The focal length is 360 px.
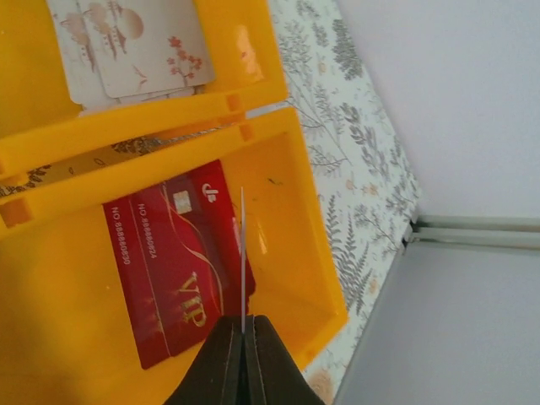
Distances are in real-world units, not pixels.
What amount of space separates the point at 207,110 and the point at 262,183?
2.42 inches

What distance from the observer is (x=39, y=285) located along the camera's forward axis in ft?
0.52

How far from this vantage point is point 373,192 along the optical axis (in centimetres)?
37.1

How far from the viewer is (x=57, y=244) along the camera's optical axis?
0.16 m

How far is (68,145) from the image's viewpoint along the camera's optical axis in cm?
10.1

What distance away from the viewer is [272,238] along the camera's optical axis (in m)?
0.20

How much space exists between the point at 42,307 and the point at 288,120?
5.60 inches

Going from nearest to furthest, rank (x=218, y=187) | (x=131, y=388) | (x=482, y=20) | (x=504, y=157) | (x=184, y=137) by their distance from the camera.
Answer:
(x=184, y=137)
(x=131, y=388)
(x=218, y=187)
(x=482, y=20)
(x=504, y=157)

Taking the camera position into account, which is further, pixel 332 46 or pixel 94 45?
pixel 332 46

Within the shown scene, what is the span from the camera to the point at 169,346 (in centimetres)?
17.7

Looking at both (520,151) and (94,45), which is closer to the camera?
(94,45)

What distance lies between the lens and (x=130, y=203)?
163 mm

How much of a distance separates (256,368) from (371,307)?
328 mm

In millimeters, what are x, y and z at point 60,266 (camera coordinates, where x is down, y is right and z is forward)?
(30, -100, 164)

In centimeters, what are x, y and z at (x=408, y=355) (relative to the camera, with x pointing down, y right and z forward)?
(16.0, 14.4, 38.9)

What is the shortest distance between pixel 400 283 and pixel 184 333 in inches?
13.39

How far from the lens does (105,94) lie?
146 millimetres

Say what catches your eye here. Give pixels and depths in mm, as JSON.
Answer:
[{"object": "thin credit card", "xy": [202, 253], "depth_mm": 191}]
